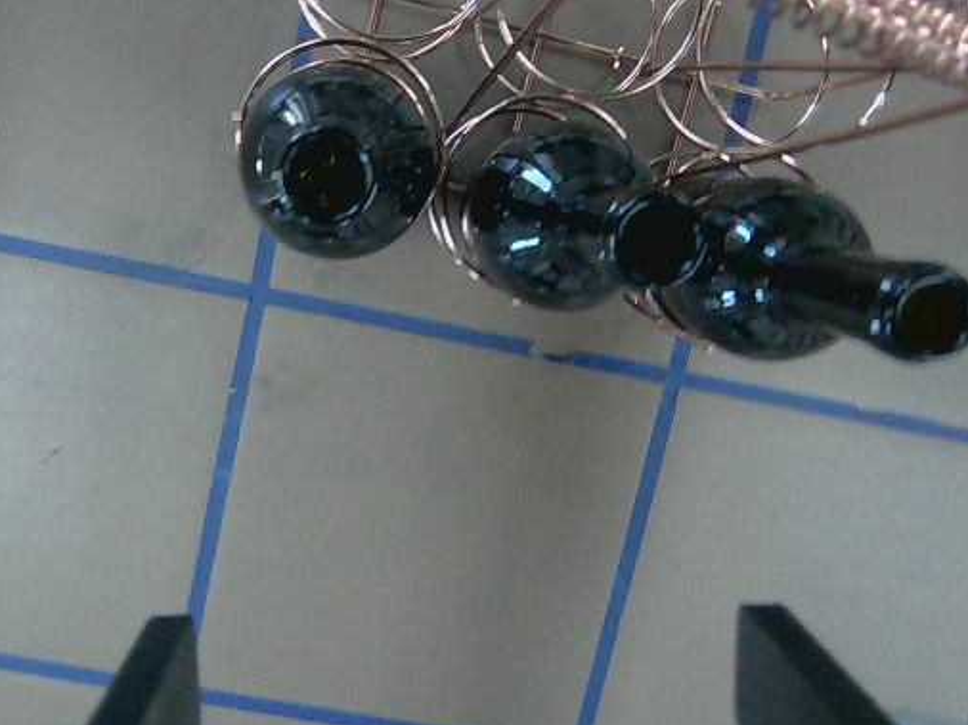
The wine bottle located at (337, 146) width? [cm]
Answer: ~6.8 cm
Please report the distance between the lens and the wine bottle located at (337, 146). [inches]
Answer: ~8.7 in
